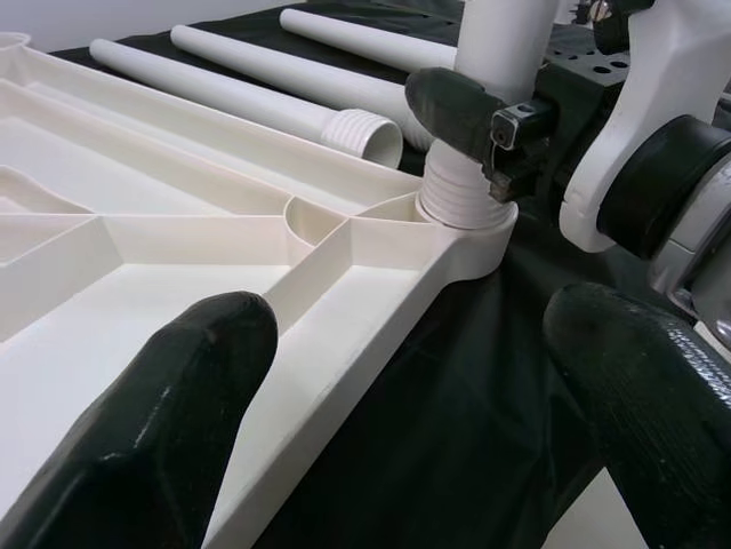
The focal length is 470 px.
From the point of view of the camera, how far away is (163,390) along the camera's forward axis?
0.061 meters

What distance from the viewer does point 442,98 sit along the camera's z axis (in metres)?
0.171

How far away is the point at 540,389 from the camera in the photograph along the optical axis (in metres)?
0.198

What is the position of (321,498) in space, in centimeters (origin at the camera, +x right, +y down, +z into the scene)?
(-1.9, 8.0, 16.4)

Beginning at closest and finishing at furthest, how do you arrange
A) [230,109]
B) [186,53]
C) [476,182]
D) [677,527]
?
[677,527] → [476,182] → [230,109] → [186,53]

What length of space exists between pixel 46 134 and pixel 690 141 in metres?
0.395

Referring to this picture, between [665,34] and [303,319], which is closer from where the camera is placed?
[665,34]

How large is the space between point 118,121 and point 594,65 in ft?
0.997

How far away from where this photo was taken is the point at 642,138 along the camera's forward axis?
0.433 ft

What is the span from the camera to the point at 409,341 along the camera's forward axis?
0.219 m

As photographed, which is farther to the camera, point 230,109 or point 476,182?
point 230,109

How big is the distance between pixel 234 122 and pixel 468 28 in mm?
157

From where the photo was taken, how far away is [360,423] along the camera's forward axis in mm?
188

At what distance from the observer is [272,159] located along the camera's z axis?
274 millimetres

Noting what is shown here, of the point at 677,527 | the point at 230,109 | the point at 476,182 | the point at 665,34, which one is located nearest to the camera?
the point at 677,527

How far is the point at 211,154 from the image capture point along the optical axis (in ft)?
0.955

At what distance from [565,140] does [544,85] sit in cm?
2.0

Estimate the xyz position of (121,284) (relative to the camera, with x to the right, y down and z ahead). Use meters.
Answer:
(-0.117, 0.006, 0.212)

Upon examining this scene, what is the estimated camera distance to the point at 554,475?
17.7 cm

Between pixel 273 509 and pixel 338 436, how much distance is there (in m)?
0.038

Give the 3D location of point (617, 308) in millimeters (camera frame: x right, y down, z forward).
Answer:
(41, 7, 81)

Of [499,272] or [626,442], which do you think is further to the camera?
[499,272]

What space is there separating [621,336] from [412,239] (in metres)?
0.146
